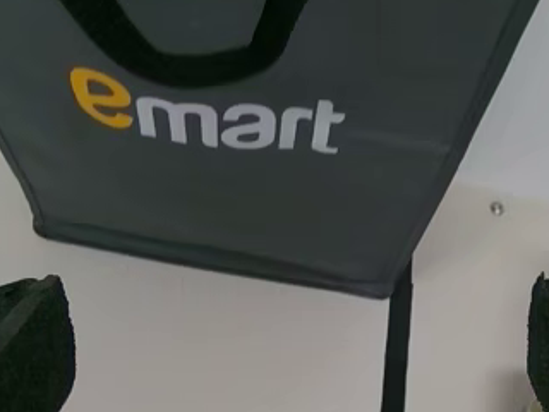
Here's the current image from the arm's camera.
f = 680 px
At what distance from the camera does the spot at (148,392) appear? Round it. Answer: I'd say 50 cm.
Would you say the spot at (40,81) sits under 20 cm away from the camera? True or false? Answer: False
is the camera less than 100 cm away from the spot at (119,313)
True or false? Answer: True
Which is farther out, the spot at (488,266) or the spot at (88,205)? Answer: That would be the spot at (488,266).
i need the depth for the spot at (258,339)
Round it. Answer: Estimated at 53 cm.
